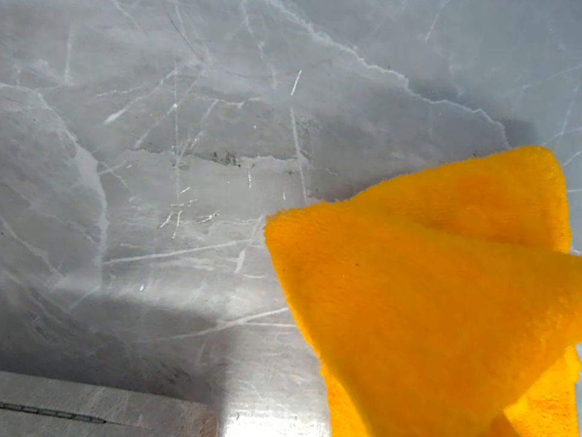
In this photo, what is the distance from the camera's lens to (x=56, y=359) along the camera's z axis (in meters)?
0.201

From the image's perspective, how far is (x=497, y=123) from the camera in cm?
19.6

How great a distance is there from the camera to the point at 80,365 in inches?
7.92

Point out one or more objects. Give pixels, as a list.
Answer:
- orange cloth (436,296)

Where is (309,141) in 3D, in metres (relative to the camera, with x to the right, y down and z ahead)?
(0.009, -0.034, 0.196)

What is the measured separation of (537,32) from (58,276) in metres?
0.253

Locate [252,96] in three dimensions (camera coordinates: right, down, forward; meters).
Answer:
(-0.018, -0.053, 0.195)

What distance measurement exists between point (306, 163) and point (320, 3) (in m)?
0.068

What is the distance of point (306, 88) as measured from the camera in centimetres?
19.4

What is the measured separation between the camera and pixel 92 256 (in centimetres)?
19.8

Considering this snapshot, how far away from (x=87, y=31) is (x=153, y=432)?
166 mm

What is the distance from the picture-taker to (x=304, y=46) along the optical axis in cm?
19.3

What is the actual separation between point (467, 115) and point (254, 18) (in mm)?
109

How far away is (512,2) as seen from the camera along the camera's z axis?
19.3 centimetres

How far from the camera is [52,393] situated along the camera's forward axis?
166 mm
